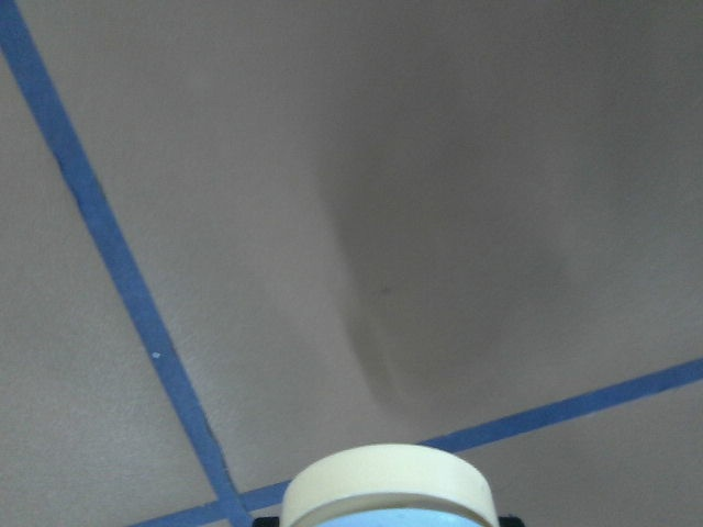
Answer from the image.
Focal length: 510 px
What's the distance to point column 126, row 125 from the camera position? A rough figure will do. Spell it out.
six inches

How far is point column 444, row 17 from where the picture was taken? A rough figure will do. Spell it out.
six inches

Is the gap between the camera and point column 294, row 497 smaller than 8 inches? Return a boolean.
true

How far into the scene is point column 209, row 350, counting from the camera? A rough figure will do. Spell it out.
seven inches

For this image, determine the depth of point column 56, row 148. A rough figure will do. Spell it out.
six inches

